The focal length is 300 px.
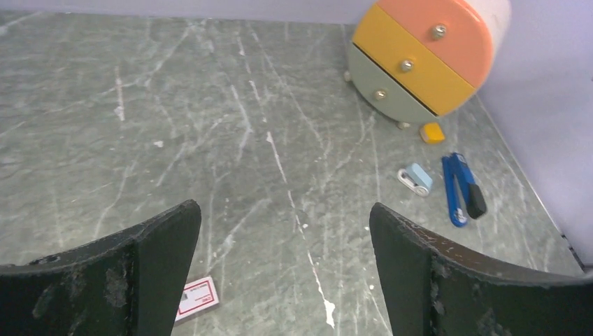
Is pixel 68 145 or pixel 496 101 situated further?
pixel 496 101

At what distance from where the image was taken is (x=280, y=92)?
58.1 cm

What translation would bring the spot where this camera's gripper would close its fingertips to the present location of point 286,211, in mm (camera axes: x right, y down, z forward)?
(-9, 49, 334)

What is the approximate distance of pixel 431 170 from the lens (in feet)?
2.054

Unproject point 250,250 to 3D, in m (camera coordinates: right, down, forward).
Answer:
(-0.066, 0.118, 0.440)

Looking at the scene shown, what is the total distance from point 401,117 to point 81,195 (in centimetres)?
55.0

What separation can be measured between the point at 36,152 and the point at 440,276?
50.7 centimetres

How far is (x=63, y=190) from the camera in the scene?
0.394 meters

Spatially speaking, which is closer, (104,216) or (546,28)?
(104,216)

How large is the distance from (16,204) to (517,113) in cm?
101.6

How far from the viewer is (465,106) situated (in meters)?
0.759

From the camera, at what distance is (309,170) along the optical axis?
529mm

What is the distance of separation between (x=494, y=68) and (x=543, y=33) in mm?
125

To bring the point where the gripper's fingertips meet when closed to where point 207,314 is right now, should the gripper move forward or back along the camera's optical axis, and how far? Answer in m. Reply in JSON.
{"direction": "forward", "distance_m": 0.239}

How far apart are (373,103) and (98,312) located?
604 mm

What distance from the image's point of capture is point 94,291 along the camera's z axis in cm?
7.0

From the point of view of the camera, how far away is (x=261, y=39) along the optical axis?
624 millimetres

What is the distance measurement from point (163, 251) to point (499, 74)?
3.093ft

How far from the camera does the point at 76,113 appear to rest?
1.447 feet

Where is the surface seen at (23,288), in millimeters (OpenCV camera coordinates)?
(-47, 21, 52)

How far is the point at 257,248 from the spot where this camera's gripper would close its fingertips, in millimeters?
315

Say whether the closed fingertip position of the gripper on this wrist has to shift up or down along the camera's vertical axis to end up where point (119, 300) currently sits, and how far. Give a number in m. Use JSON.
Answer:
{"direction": "down", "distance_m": 0.018}

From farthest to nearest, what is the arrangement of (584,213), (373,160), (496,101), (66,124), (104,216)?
(496,101)
(584,213)
(373,160)
(66,124)
(104,216)

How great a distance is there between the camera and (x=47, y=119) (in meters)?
0.425

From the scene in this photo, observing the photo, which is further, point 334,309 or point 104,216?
point 334,309

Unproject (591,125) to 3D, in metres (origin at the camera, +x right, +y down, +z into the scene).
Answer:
(0.633, -0.095, 0.640)

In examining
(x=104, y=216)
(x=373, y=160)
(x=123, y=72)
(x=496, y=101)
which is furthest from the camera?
(x=496, y=101)
